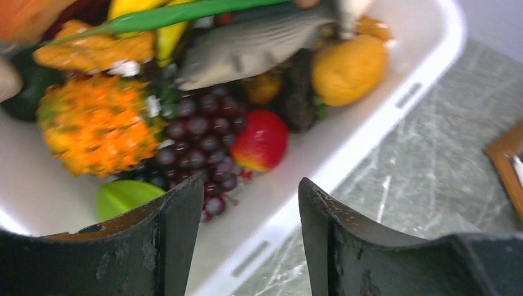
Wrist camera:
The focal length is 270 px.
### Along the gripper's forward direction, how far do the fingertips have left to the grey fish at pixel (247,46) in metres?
~0.16 meters

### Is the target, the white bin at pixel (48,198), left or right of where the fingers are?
left

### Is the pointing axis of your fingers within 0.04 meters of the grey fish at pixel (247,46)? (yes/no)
yes

